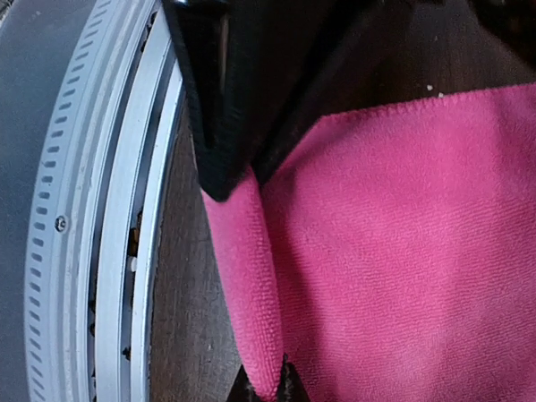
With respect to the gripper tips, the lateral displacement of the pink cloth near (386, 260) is 1.6 in right.
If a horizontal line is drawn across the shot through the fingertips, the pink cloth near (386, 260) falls above it.
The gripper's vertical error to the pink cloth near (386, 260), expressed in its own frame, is 1.3 in up.
